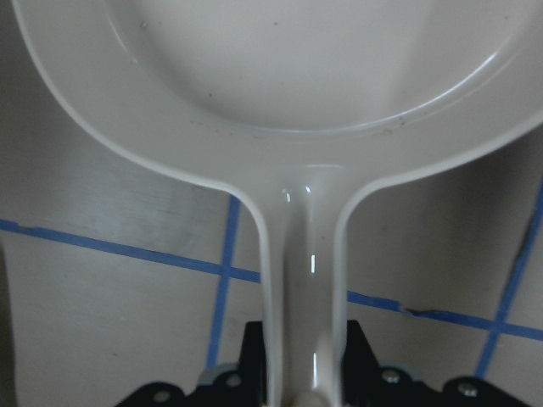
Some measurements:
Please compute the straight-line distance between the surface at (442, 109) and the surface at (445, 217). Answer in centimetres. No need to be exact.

Going straight from the surface at (442, 109) to the surface at (445, 217) covers 16 cm.

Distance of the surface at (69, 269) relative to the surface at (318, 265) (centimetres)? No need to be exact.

The Euclidean distance from the surface at (318, 265) to the surface at (69, 269) measures 29 cm.

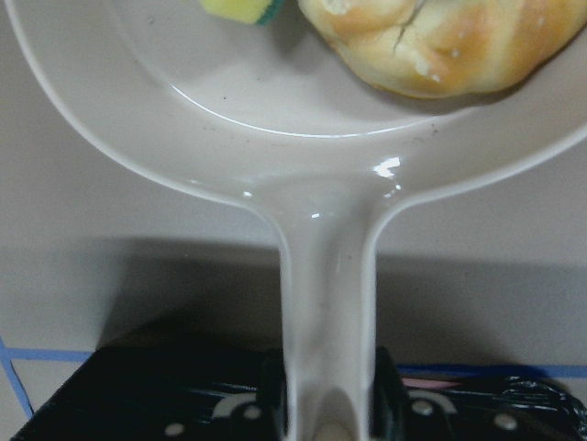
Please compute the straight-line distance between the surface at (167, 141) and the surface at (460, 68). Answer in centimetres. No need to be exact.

Going straight from the surface at (167, 141) to the surface at (460, 68) covers 11 cm.

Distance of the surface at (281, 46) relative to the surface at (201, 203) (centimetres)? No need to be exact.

The Euclidean distance from the surface at (201, 203) to the surface at (281, 46) measures 9 cm.

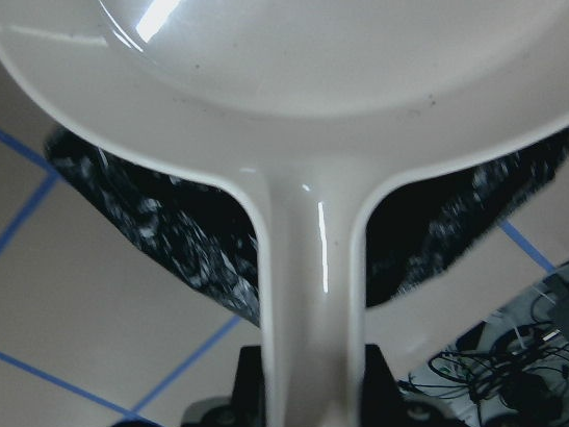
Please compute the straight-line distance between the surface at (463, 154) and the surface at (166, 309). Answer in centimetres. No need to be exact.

Going straight from the surface at (463, 154) to the surface at (166, 309) covers 42 cm.

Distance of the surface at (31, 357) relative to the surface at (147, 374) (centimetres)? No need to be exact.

The Euclidean distance from the surface at (147, 374) to the surface at (31, 357) measures 13 cm.

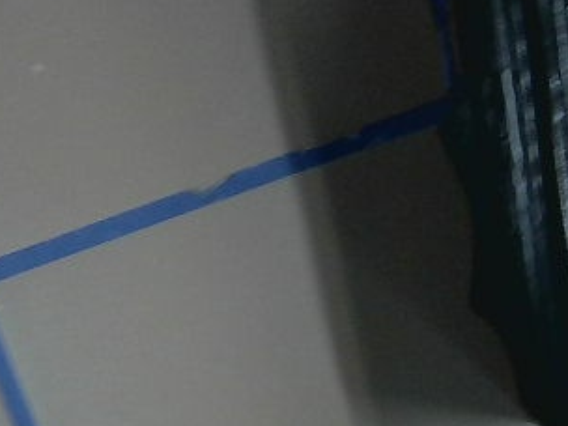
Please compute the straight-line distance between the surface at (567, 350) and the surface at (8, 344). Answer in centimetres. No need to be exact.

Going straight from the surface at (567, 350) to the surface at (8, 344) covers 24 cm.

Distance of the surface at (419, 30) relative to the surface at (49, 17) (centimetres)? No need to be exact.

The Euclidean distance from the surface at (49, 17) to the surface at (419, 30) measures 16 cm.

